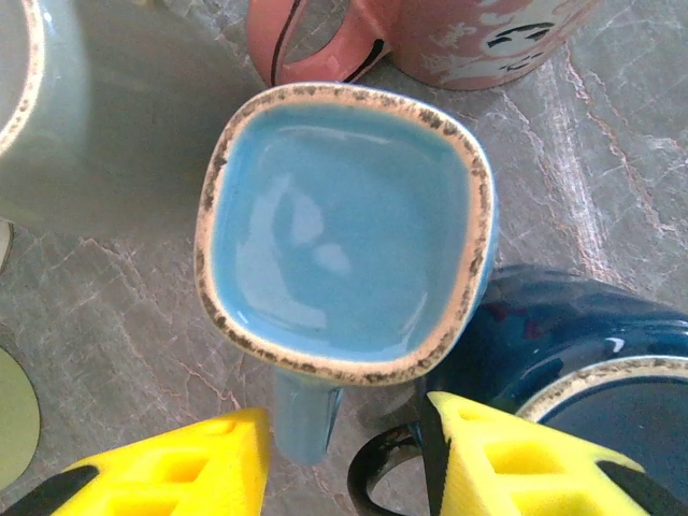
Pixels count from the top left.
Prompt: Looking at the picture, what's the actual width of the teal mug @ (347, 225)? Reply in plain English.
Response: I'd put it at 5.4cm.

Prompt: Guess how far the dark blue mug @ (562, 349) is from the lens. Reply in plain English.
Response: It's about 8.9cm away.

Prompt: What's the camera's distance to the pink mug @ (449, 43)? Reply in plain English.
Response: Roughly 12.5cm.

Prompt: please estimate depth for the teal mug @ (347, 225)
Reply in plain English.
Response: Somewhere near 7.2cm.

